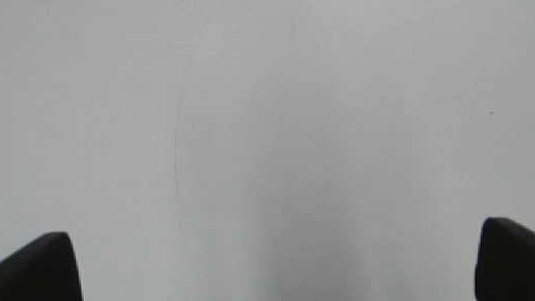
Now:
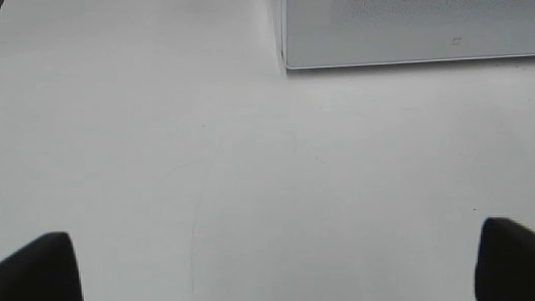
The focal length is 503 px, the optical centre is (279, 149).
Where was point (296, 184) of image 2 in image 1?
[292, 78]
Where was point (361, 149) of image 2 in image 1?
[369, 36]
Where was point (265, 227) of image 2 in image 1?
[256, 130]
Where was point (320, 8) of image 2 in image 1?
out of view
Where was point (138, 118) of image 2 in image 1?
out of view
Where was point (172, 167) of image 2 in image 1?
[147, 53]
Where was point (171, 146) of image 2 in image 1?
[145, 26]
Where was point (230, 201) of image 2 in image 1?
[216, 97]
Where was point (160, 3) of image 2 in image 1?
out of view
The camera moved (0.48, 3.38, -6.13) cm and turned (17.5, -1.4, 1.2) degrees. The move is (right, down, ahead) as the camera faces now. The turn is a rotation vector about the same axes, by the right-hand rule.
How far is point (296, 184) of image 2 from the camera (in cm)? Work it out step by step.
Same point in image 1: (292, 78)
Lens distortion: small
Without the rotation = (292, 78) rotated by (-17.5, 1.4, -1.2) degrees = (305, 232)
Parallax in y = 232 - 184 = 48 px
Pixels from centre = 232 - 149 = 83 px
Depth = (focal length * move down - pixels from centre * move ahead) / parallax = (503 * 3.38 - 83 * (-6.13)) / 48 = (1700.14 - (-508.79)) / 48 = 2208.93 / 48 = 46.0 cm
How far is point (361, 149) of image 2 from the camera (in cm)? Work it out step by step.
Same point in image 1: (369, 36)
Lens distortion: small
Without the rotation = (369, 36) rotated by (-17.5, 1.4, -1.2) degrees = (379, 189)
Parallax in y = 189 - 149 = 40 px
Pixels from centre = 189 - 149 = 40 px
Depth = (focal length * move down - pixels from centre * move ahead) / parallax = (503 * 3.38 - 40 * (-6.13)) / 40 = (1700.14 - (-245.2)) / 40 = 1945.34 / 40 = 48.6 cm
